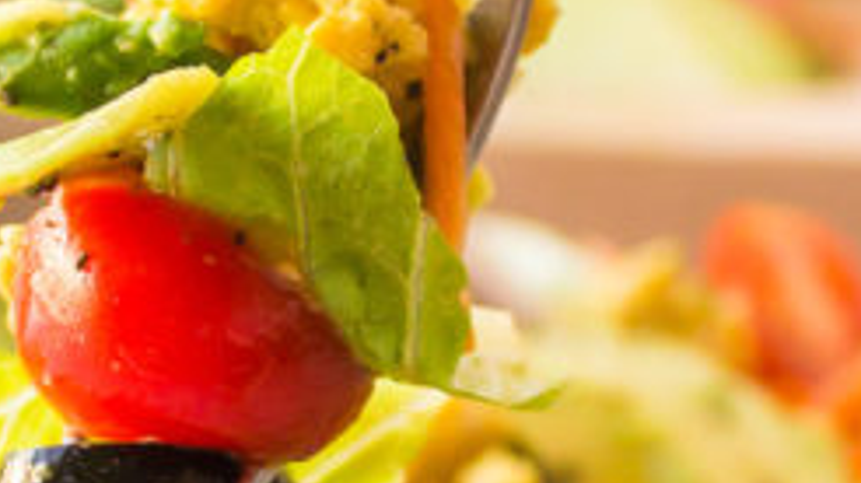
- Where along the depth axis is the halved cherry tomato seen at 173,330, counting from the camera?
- Around 0.346 meters.
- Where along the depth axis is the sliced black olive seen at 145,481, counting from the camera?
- Around 0.348 meters.
